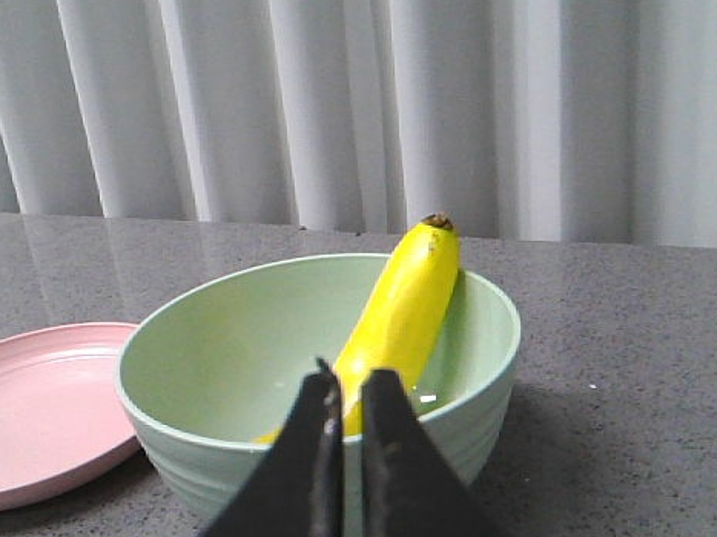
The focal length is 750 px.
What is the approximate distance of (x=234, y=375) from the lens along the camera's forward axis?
445 millimetres

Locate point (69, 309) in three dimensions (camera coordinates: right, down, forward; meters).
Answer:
(-0.259, 0.036, 0.673)

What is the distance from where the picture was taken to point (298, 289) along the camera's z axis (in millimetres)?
463

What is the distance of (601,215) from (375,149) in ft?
0.76

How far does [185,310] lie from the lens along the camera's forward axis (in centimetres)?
43.2

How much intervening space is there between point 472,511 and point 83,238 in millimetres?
853

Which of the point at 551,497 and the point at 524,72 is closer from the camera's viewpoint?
the point at 551,497

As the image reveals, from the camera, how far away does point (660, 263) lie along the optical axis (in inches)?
25.39

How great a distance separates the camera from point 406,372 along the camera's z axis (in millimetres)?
405

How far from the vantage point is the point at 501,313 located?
38.4 cm

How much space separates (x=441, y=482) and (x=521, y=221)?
0.69 m

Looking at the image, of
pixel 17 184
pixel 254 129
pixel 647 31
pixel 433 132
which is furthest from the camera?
pixel 17 184

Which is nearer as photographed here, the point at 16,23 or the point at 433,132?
the point at 433,132

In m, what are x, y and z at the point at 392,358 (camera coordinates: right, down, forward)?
(0.018, 0.047, 0.401)

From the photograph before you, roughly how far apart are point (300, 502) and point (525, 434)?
383 millimetres

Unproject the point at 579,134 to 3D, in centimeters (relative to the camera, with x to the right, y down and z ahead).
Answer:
(20.0, -12.2, 68.2)

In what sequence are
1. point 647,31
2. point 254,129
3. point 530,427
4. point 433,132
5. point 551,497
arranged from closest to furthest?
point 551,497
point 530,427
point 647,31
point 433,132
point 254,129

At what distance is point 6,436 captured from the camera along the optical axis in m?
0.48

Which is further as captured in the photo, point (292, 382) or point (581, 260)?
point (581, 260)

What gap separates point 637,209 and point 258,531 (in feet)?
2.28

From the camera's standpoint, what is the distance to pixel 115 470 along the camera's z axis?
1.456ft

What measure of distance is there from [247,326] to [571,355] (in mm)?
222

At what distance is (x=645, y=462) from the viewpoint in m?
0.41
